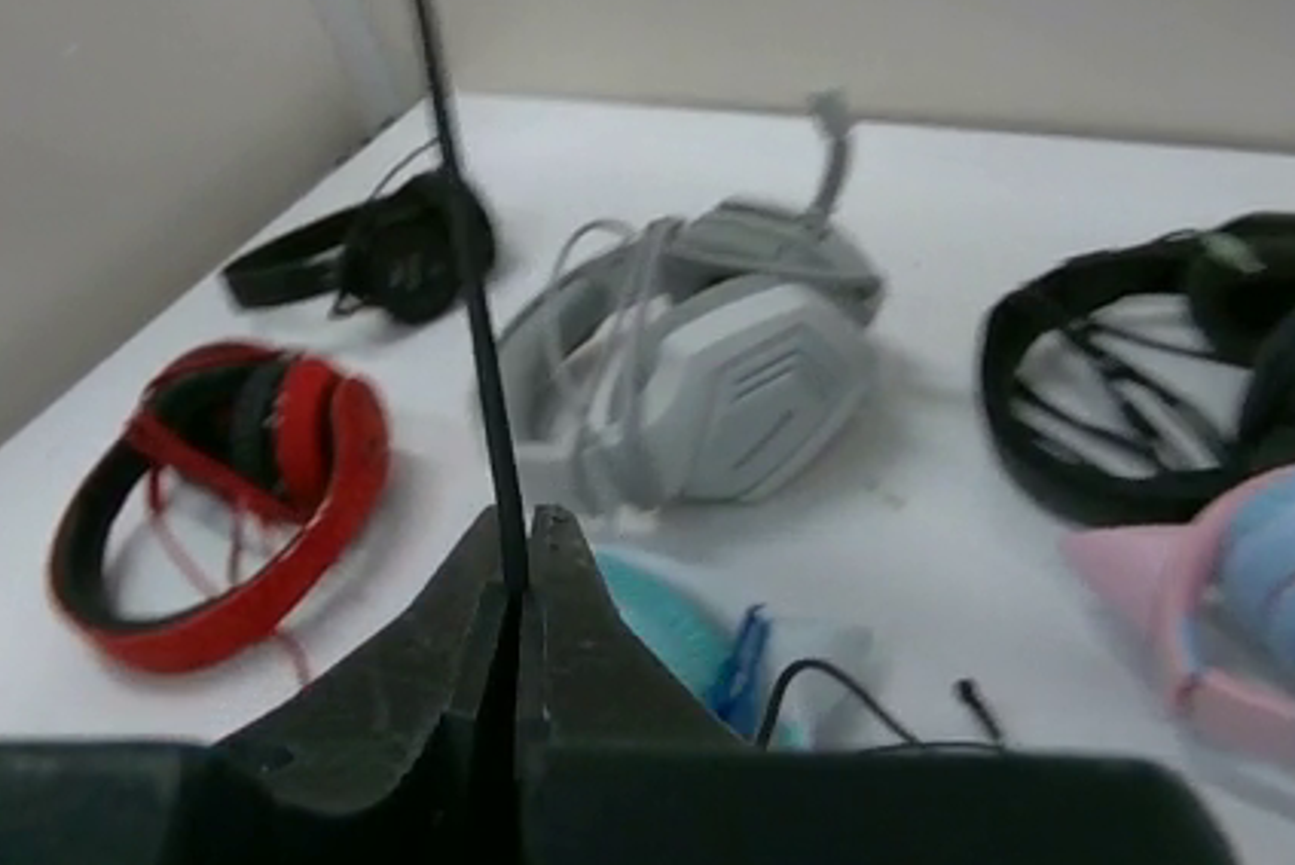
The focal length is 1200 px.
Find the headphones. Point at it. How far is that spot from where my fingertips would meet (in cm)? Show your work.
Where the fingertips would meet: at (526, 537), depth ≈ 14.9 cm
Headphones: at (285, 435), depth ≈ 57.4 cm
Ahead = object depth − fingertip depth = 57.4 − 14.9 = 42.5 cm
Right of the fingertips ≈ -13.2 cm
Down from the fingertips ≈ 0.6 cm
Straight-line distance = √(ahead² + right² + down²) = √(42.5² + (-13.2)² + 0.6²) = 44.5 cm
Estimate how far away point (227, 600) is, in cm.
54.9
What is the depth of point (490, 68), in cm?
97.6
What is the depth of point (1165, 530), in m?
0.429
